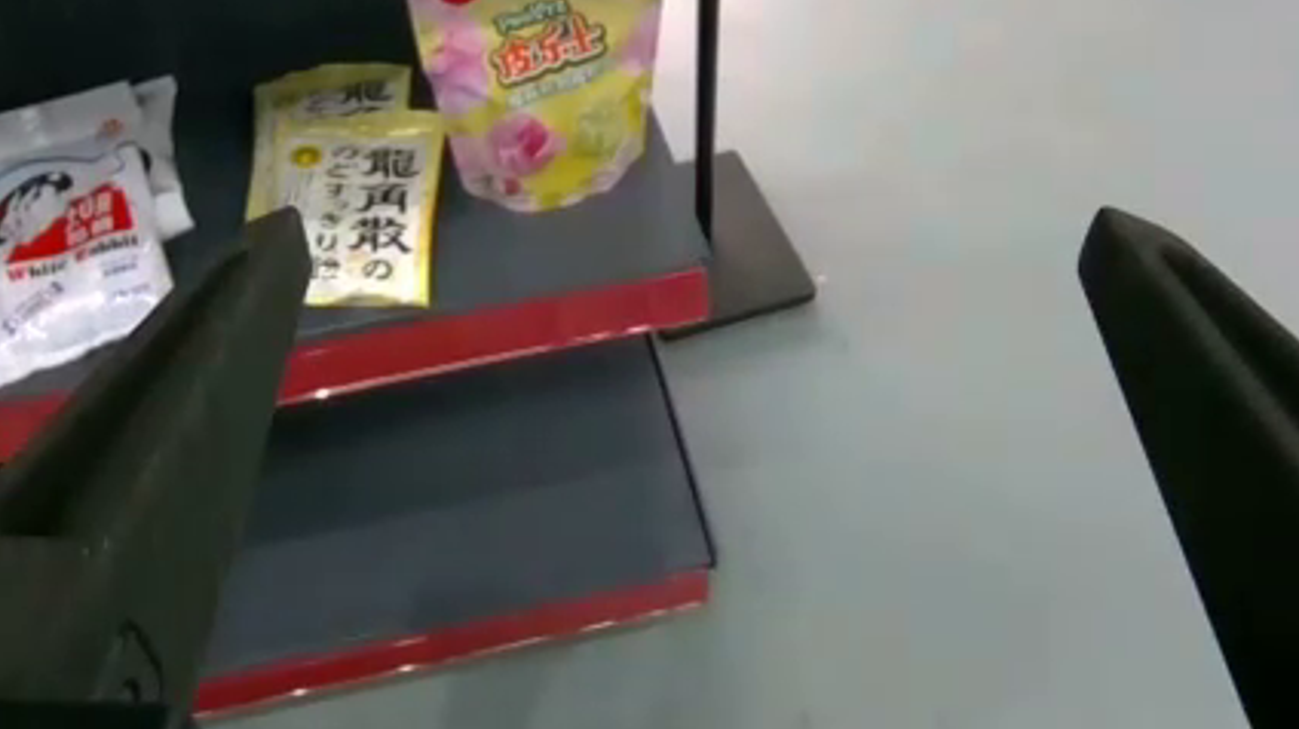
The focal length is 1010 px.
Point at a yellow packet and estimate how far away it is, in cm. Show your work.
Location: (347, 160)
Endpoints: (251, 177), (437, 192)
Apparent span = sqrt((437 - 251)**2 + (192 - 177)**2) = 187 px
Physical span ~ 14.9 cm
Distance from the camera = focal length * physical span / apparent span = 1010 * 14.9 / 187 = 80.5 cm
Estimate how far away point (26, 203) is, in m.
0.722
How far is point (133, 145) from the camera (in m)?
0.760
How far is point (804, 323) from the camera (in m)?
1.339
